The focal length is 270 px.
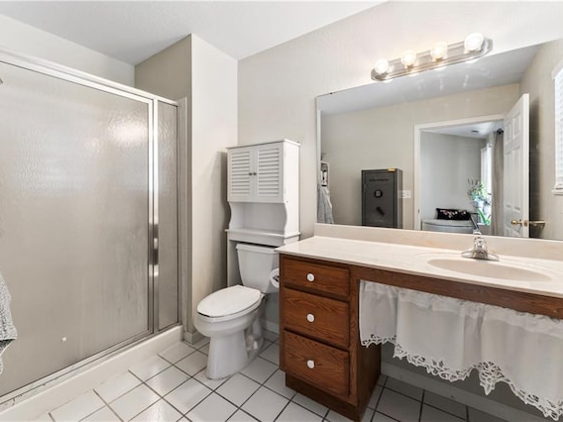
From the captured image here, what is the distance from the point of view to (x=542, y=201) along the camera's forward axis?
4.33ft

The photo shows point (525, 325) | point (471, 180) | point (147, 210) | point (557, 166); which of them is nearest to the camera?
point (525, 325)

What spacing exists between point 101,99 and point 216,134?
81 centimetres

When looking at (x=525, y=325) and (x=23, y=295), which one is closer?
(x=525, y=325)

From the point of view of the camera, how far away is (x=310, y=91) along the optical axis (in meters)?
1.97

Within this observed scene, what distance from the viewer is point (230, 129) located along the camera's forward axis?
2.31 metres

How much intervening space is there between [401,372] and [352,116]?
1662mm

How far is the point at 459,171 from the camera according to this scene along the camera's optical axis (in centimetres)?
154

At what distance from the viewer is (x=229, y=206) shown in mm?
2333

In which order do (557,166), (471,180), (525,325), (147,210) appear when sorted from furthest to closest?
(147,210), (471,180), (557,166), (525,325)

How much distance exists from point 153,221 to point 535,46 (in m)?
2.43

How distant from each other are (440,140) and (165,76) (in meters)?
2.12

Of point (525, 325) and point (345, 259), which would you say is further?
point (345, 259)

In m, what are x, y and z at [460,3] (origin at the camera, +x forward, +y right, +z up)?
(1.47, 0.97, 1.13)

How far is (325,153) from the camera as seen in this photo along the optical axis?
193 centimetres

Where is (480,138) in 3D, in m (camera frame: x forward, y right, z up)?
(1.46, 1.07, 0.39)

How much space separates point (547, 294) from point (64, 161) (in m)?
2.28

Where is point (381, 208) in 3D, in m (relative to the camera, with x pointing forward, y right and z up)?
(1.74, 0.64, 0.02)

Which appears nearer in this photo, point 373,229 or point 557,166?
point 557,166

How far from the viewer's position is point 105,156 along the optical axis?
5.45 feet

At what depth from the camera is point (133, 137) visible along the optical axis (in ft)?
5.93

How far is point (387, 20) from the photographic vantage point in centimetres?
167

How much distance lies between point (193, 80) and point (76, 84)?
0.75 metres
